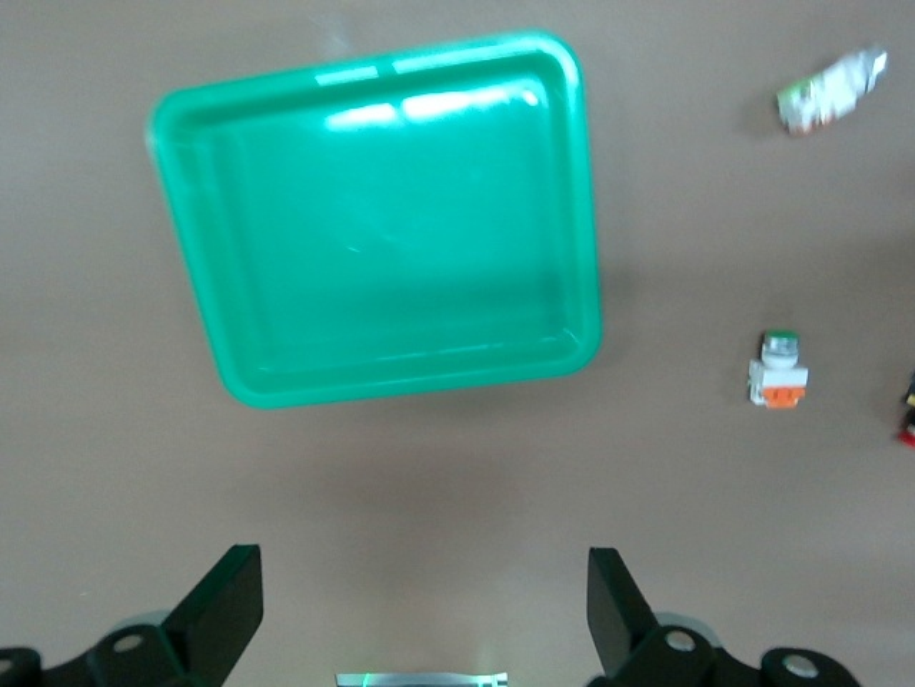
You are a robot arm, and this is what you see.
Q1. Which way must the white buttons move to reach the green tray @ 189,258, left or right?
A. right
B. left
A1. B

Q2. Based on the image, is the green tray @ 189,258 more than 0.2 m across?
A. Yes
B. No
A2. A

Q3. is the green tray @ 189,258 down or up from the white buttons in the photo? pick one
A. down
B. up
A3. B

